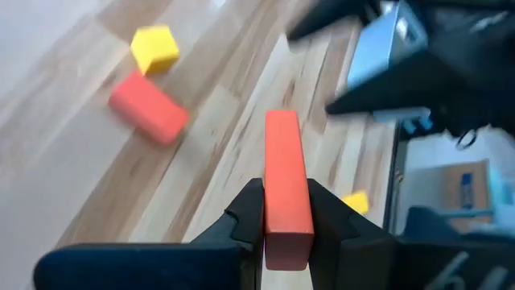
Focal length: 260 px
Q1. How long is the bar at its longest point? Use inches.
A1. 2.5

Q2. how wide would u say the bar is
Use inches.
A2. 0.6

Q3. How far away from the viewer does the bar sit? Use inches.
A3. 3.5

